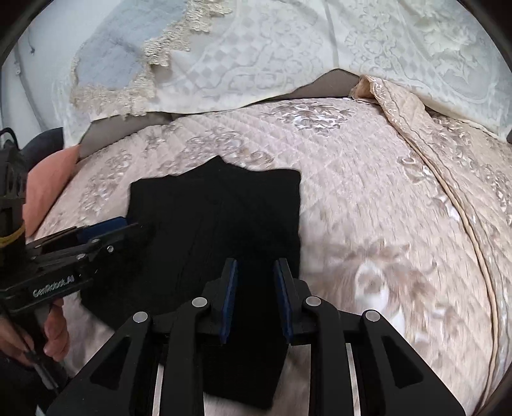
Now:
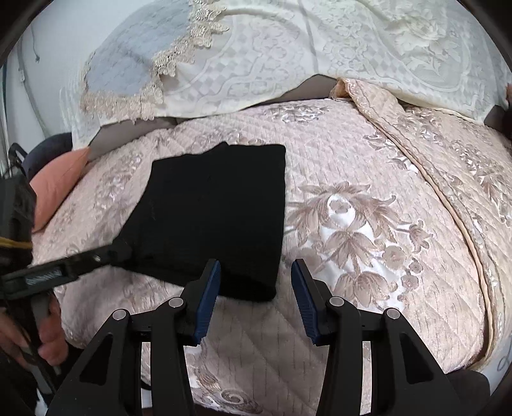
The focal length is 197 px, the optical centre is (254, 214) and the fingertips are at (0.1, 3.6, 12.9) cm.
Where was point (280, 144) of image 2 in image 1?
[292, 168]
